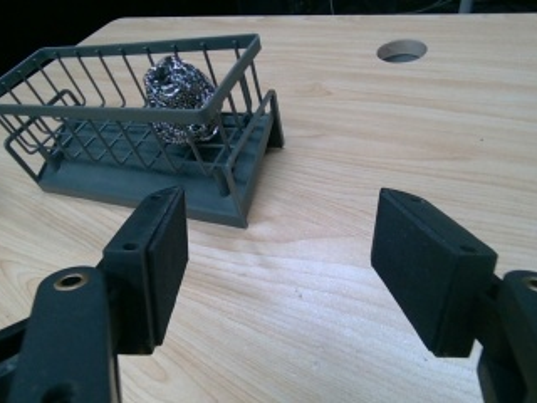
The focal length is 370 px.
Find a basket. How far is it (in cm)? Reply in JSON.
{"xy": [74, 116], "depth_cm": 24.9}
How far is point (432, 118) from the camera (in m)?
0.30
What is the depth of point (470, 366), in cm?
18.1
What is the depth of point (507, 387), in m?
0.06
